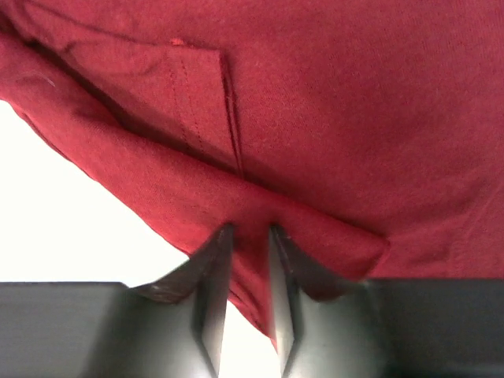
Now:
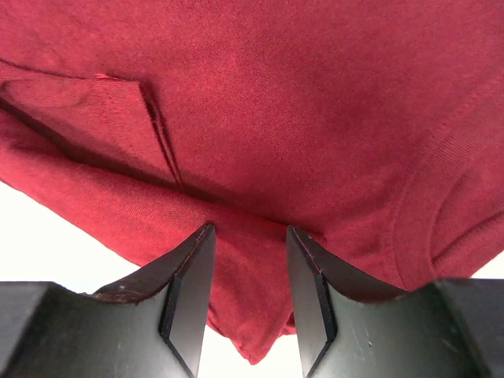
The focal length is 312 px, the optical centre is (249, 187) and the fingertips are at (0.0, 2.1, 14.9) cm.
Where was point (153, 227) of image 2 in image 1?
[210, 212]
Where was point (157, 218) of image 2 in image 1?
[218, 203]
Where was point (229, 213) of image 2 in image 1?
[294, 205]
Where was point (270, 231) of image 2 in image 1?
[332, 229]
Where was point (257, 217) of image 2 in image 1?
[319, 212]
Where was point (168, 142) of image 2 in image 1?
[237, 123]
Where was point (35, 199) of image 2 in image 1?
[88, 172]
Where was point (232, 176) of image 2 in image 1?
[299, 166]
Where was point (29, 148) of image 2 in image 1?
[93, 116]
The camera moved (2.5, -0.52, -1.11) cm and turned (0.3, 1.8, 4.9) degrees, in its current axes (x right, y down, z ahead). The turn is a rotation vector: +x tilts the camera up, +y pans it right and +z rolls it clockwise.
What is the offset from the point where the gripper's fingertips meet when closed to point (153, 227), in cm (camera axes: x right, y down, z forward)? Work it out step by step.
In image 1: (210, 212)
Lens distortion: small
With the camera's turn undone = (210, 212) rotated by (-0.3, -1.8, -4.9) degrees = (202, 217)
Shift in x = 202 − 153 = 49 px
Pixels from centre = 202 − 249 = -47 px
Depth = (focal length × move right − pixels from centre × move ahead) ÷ shift = (312 × 2.5 − (-47) × (-1.11)) ÷ 49 = (780 − 52.17) ÷ 49 = 727.83 ÷ 49 = 14.9 cm
Right of the camera = (x − centre x) × depth ÷ focal length = (153 − 249) × 14.9 ÷ 312 = -4.6 cm
Down from the camera = (y − centre y) × depth ÷ focal length = (227 − 187) × 14.9 ÷ 312 = 1.9 cm
Offset = (right, down, depth) − fingertips = (-4.6, 1.9, 14.9) − (0.0, 2.1, 14.9) = (-4.6, -0.2, 0.0) cm
Between the fingers? maybe
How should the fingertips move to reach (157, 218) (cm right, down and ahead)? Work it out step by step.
In image 1: (218, 203)
Lens distortion: small
With the camera's turn undone = (218, 203) rotated by (-0.3, -1.8, -4.9) degrees = (210, 208)
Shift in x = 210 − 157 = 53 px
Pixels from centre = 210 − 249 = -39 px
Depth = (focal length × move right − pixels from centre × move ahead) ÷ shift = (312 × 2.5 − (-39) × (-1.11)) ÷ 53 = (780 − 43.29) ÷ 53 = 736.71 ÷ 53 = 13.9 cm
Right of the camera = (x − centre x) × depth ÷ focal length = (157 − 249) × 13.9 ÷ 312 = -4.1 cm
Down from the camera = (y − centre y) × depth ÷ focal length = (218 − 187) × 13.9 ÷ 312 = 1.4 cm
Offset = (right, down, depth) − fingertips = (-4.1, 1.4, 13.9) − (0.0, 2.1, 14.9) = (-4.1, -0.7, -1.0) cm
Between the fingers? maybe
